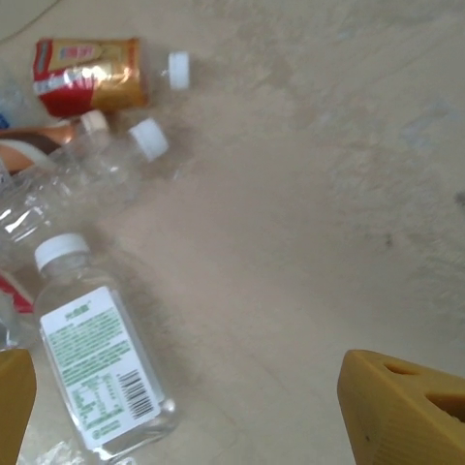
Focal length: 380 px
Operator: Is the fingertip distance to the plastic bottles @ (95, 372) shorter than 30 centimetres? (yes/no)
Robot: Yes.
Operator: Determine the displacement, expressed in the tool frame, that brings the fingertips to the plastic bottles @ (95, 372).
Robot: 6.1 centimetres to the left / 12.6 centimetres down / 11.4 centimetres forward.
